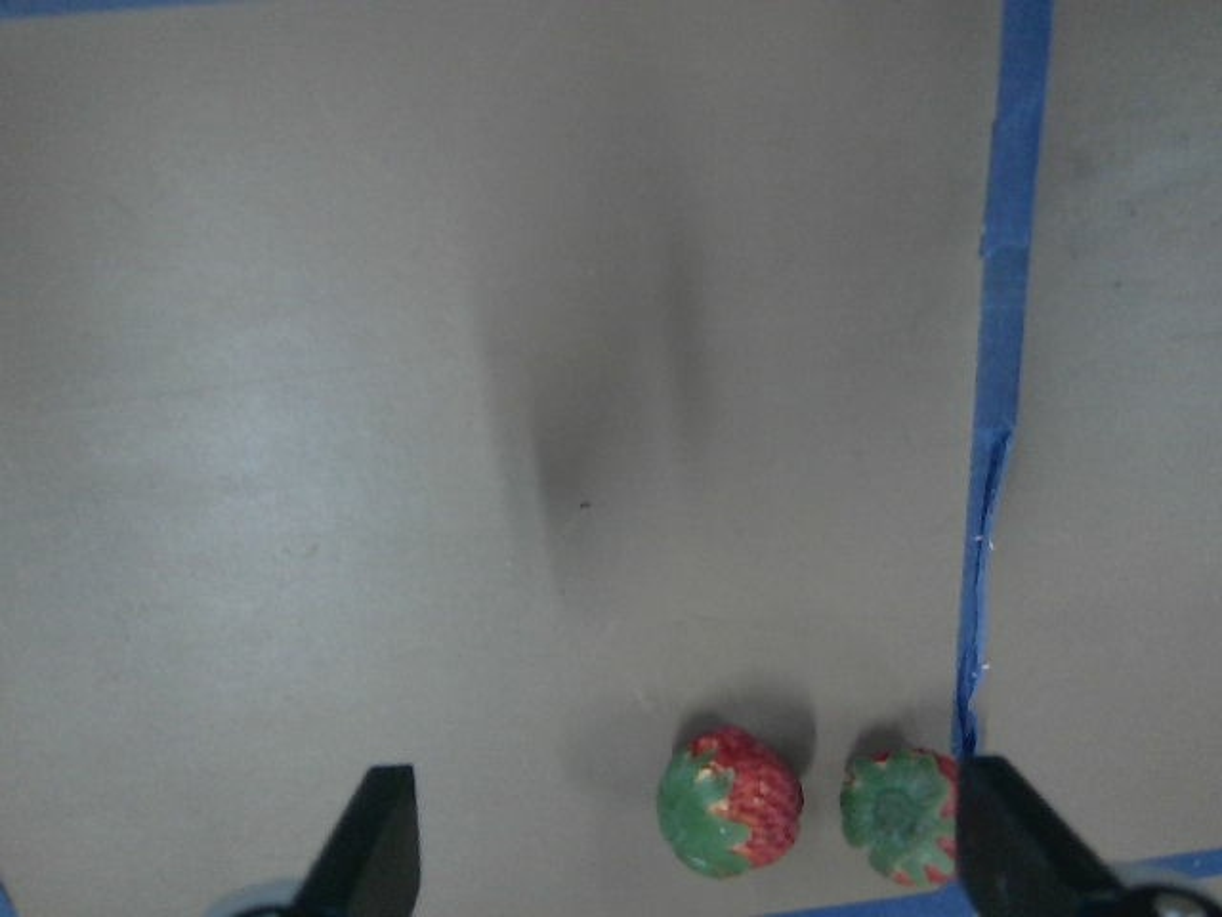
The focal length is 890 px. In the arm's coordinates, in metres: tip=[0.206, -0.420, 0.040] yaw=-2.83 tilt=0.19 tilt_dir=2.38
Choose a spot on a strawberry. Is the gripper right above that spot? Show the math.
Strawberry: at (728, 793)
Where the gripper would land: (648, 654)
Gap right in the image ≈ 0.014 m
Gap up in the image ≈ -0.023 m
Image right, in the arm's axes = (cos(yaw), sin(yaw)) = (cos(-2.83), sin(-2.83)) = (-0.952, -0.307)
Image up, in the arm's axes = (-sin(yaw), cos(yaw)) = (0.307, -0.952)
Move = gap right × image right + gap up × image up = 0.014 × (-0.952, -0.307) + (-0.023) × (0.307, -0.952) = (-0.020, 0.018) m
Target = tip + move = (0.206, -0.420) + (-0.020, 0.018) = (0.186, -0.402) m
Distance to move = √((-0.020)² + 0.018²) = 0.027 m
Lined up (within 0.02 m)? 0.027 ≥ 0.02, so no
